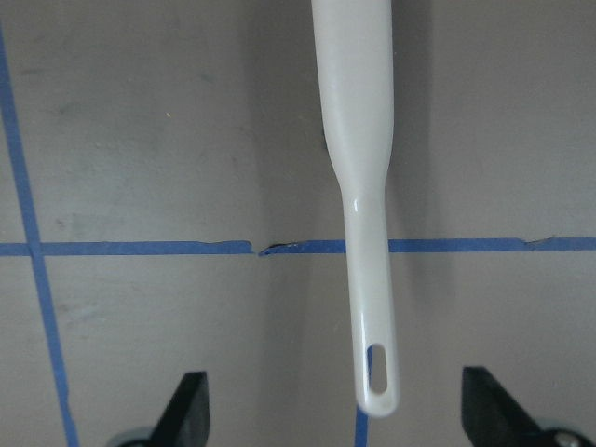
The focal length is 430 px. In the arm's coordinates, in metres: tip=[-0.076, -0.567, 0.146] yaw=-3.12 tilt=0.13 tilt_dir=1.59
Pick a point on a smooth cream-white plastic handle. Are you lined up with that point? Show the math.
Smooth cream-white plastic handle: pixel (352, 28)
Spot straight below the gripper: (317, 256)
Gap right in the image ≈ 0.019 m
Gap up in the image ≈ 0.139 m
Image right, in the arm's axes = (cos(yaw), sin(yaw)) = (cos(-3.12), sin(-3.12)) = (-1.000, -0.022)
Image up, in the arm's axes = (-sin(yaw), cos(yaw)) = (0.022, -1.000)
Move = gap right * image right + gap up * image up = 0.019 * (-1.000, -0.022) + 0.139 * (0.022, -1.000) = (-0.016, -0.139) m
Goal = tip + move = (-0.076, -0.567) + (-0.016, -0.139) = (-0.092, -0.706) m
Distance to move = sqrt((-0.016)^2 + (-0.139)^2) = 0.140 m
Lined up (within 0.02 m)? 0.140 >= 0.02, so no
